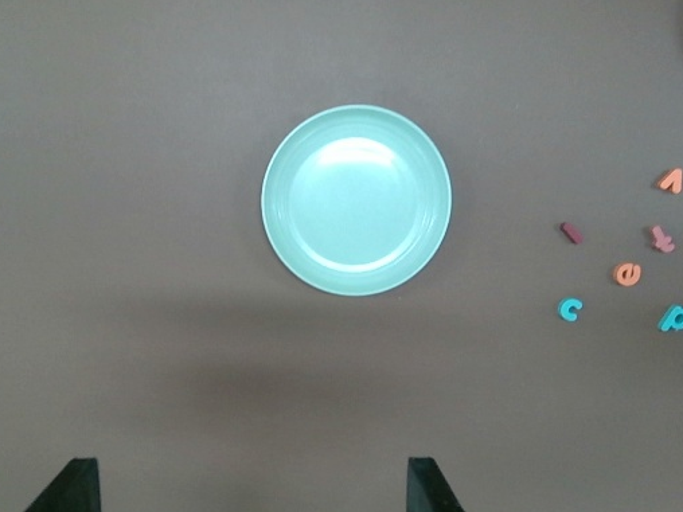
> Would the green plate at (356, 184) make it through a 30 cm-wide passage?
yes
